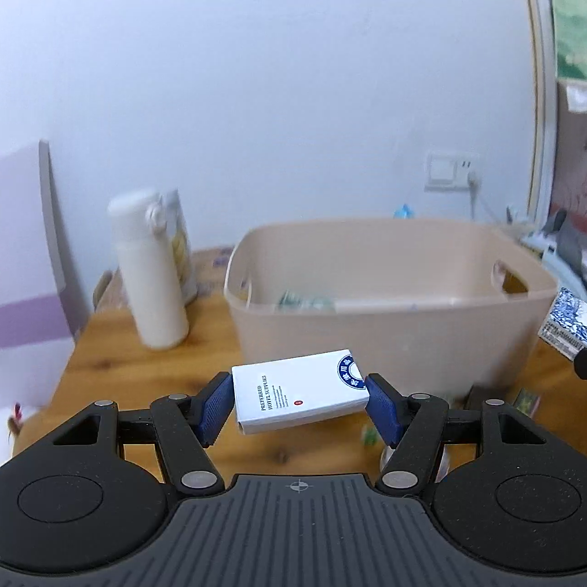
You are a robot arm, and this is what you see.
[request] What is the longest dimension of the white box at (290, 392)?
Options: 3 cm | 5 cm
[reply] 5 cm
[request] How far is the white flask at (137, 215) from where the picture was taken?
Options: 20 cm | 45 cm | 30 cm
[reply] 30 cm
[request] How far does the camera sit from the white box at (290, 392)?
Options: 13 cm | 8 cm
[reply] 13 cm
